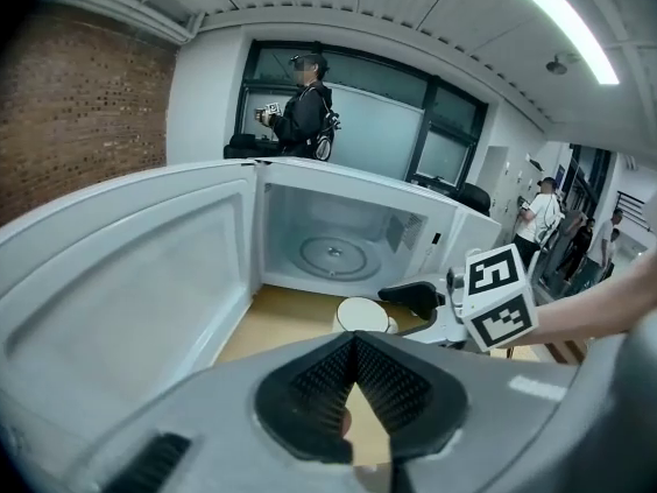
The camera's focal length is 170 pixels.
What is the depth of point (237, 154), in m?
1.722
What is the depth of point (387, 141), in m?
2.100
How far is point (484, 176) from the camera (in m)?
1.999
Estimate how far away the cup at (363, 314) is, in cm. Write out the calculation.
Physical size ≈ 7.3 cm
Edge pixels: (334, 314), (386, 314)
Apparent size = 386 - 334 = 52 px
Depth = focal length * physical size / apparent size = 170 * 7.3 / 52 = 23.9 cm
